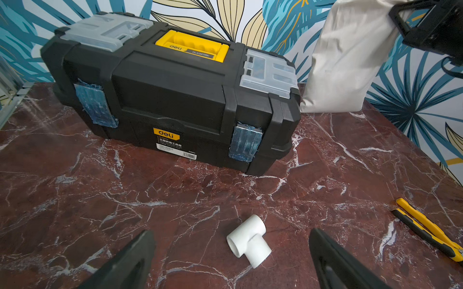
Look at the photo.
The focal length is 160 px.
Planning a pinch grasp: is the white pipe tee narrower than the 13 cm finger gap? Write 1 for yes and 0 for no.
1

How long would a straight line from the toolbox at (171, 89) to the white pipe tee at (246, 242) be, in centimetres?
approx. 24.5 cm

